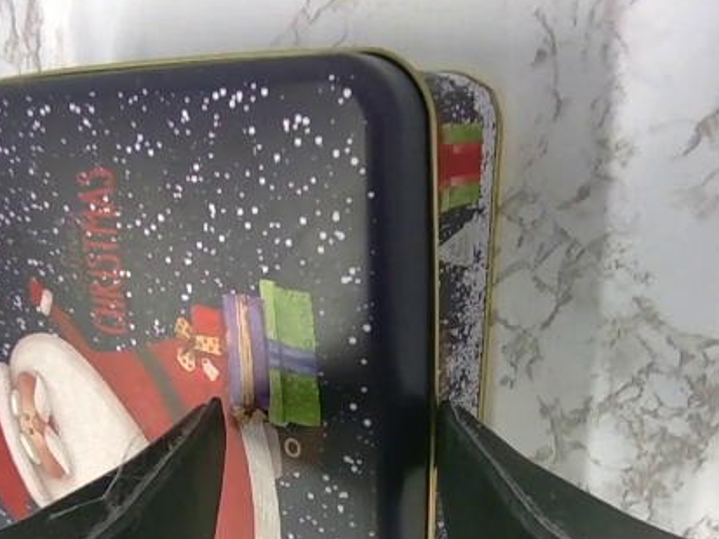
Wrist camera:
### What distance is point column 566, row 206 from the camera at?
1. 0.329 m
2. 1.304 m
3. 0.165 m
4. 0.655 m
3

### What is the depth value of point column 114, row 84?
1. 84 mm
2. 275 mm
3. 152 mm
3

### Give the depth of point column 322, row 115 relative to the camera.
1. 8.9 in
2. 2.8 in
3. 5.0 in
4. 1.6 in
3

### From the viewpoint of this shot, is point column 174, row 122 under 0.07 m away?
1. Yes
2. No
2

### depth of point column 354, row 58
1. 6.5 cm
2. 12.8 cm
2

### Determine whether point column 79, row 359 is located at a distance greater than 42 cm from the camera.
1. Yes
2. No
2

